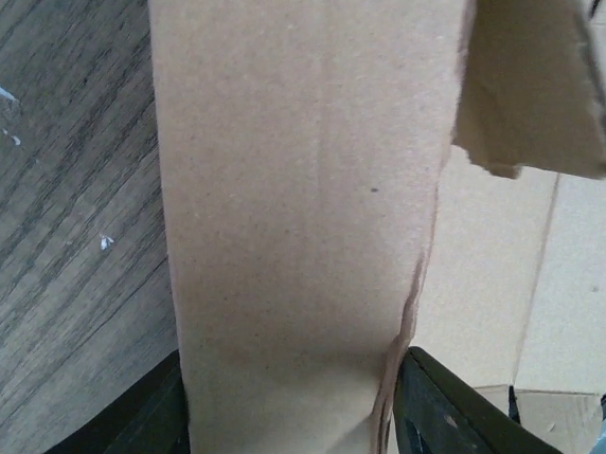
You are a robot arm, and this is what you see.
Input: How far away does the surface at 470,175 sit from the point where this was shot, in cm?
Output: 17.4
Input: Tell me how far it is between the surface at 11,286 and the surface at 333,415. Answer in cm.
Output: 14.3
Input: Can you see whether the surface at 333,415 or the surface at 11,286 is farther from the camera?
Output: surface at 11,286
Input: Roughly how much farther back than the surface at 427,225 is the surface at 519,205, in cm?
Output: 9.8
